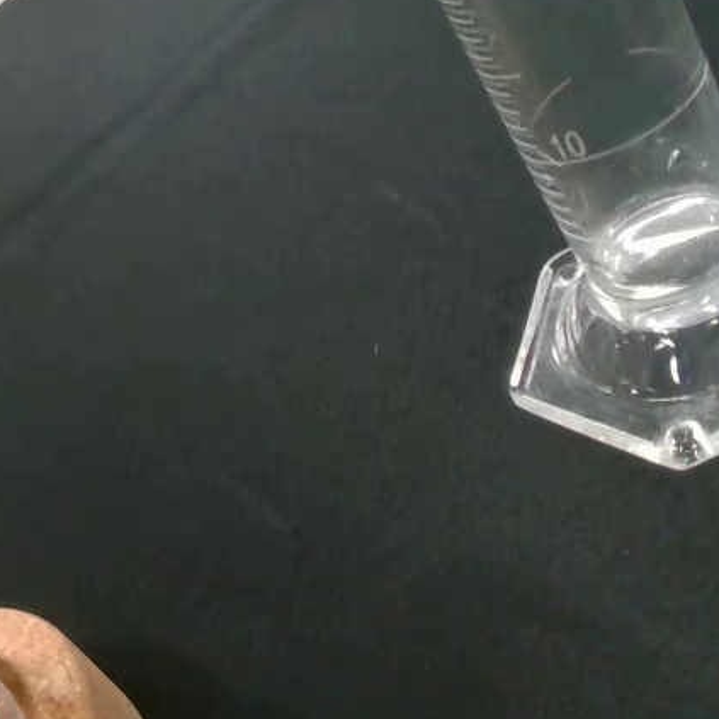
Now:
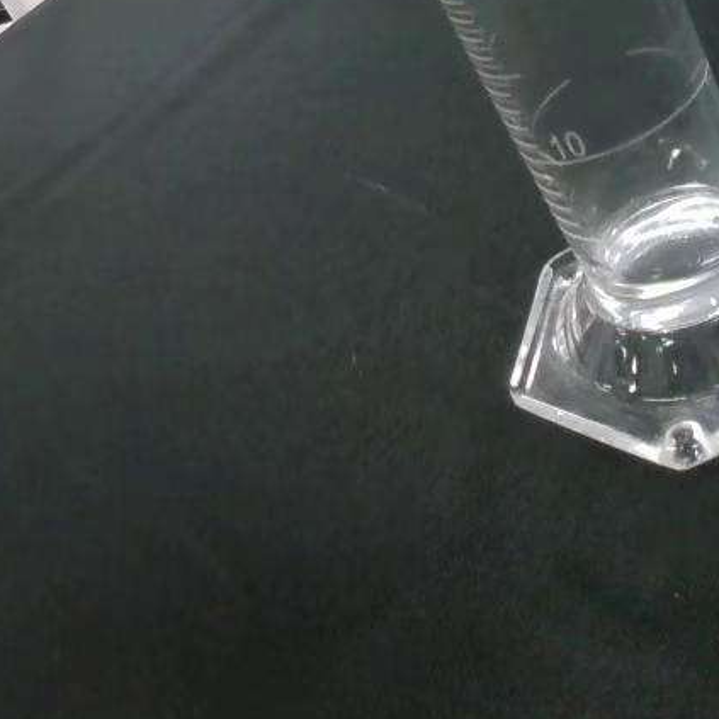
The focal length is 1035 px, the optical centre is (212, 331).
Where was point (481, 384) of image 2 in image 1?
[484, 383]
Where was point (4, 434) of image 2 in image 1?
[70, 397]
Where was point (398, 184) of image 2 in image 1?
[409, 191]
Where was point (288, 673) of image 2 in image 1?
[332, 600]
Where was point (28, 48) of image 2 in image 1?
[44, 13]
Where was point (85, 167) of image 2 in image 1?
[117, 147]
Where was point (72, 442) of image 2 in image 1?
[133, 407]
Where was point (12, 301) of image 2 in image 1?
[62, 274]
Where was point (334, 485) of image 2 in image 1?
[362, 454]
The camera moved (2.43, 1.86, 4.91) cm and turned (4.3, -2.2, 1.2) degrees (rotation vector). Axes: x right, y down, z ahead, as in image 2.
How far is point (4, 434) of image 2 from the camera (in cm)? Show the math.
Match in image 1: (70, 397)
Lens distortion: small
With the camera's turn undone = (70, 397) rotated by (-4.3, 2.2, -1.2) degrees = (112, 478)
Shift in x = 112 - 4 = 108 px
Pixels from centre = 112 - 212 = -100 px
Depth = (focal length * move right - pixels from centre * move ahead) / shift = (1035 * 2.43 - (-100) * 4.91) / 108 = (2515.05 - (-491)) / 108 = 3006.05 / 108 = 27.8 cm
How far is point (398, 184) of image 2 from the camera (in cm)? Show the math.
Match in image 1: (409, 191)
Lens distortion: small
With the camera's turn undone = (409, 191) rotated by (-4.3, 2.2, -1.2) degrees = (447, 264)
Shift in y = 264 - 184 = 80 px
Pixels from centre = 264 - 331 = -67 px
Depth = (focal length * move down - pixels from centre * move ahead) / shift = (1035 * 1.86 - (-67) * 4.91) / 80 = (1925.1 - (-328.97)) / 80 = 2254.07 / 80 = 28.2 cm
